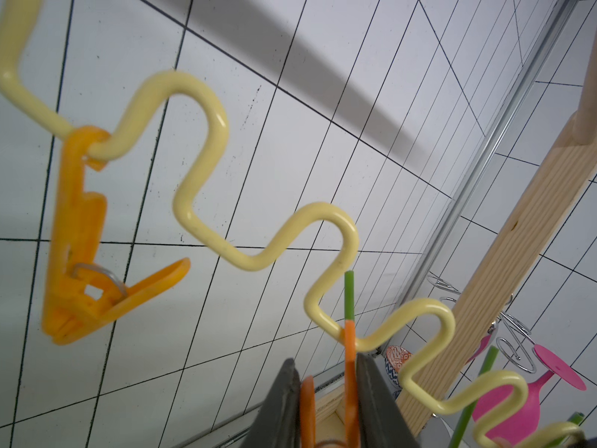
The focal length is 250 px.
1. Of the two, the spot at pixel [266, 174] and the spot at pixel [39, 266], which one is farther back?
The spot at pixel [266, 174]
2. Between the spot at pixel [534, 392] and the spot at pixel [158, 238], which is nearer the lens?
The spot at pixel [158, 238]
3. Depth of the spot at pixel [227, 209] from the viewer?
25.7 cm
